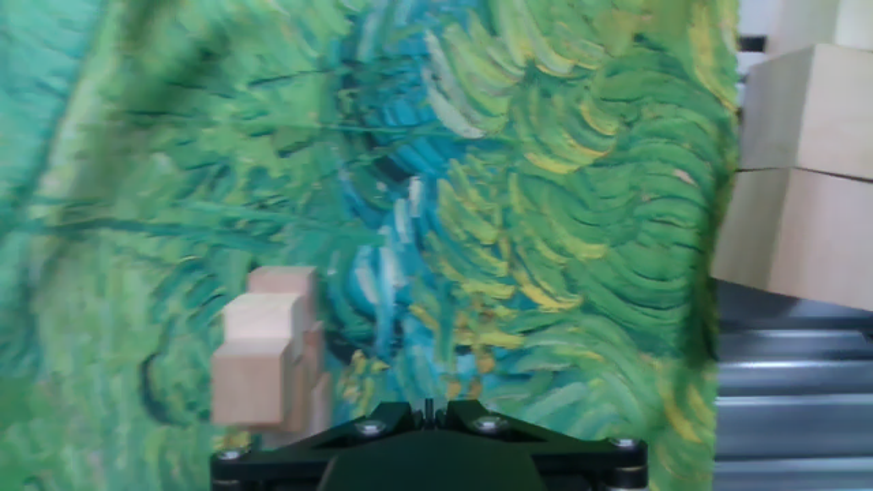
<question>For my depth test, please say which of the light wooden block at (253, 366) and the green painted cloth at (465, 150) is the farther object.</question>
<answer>The green painted cloth.</answer>
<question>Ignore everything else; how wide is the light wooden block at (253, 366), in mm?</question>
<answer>32 mm.</answer>
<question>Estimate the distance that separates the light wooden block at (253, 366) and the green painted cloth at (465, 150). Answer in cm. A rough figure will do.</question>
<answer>16 cm.</answer>
